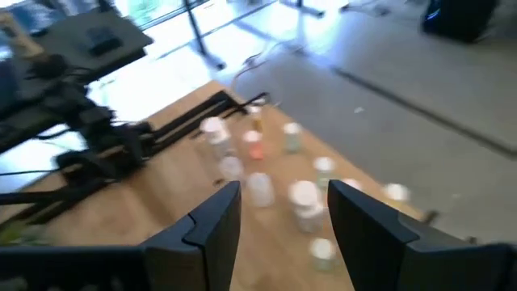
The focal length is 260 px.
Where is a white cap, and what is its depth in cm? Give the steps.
Location: (324, 162)
Edge pixels: (313, 164), (334, 164)
Size in the image = 334 - 313 = 21 px
Real size ≈ 3.1 cm
Distance from the camera = focal length * real size / size in the image = 260 * 3.1 / 21 = 38.4 cm
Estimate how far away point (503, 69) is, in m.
1.974
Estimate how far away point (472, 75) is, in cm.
197.5
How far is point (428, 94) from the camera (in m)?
1.916
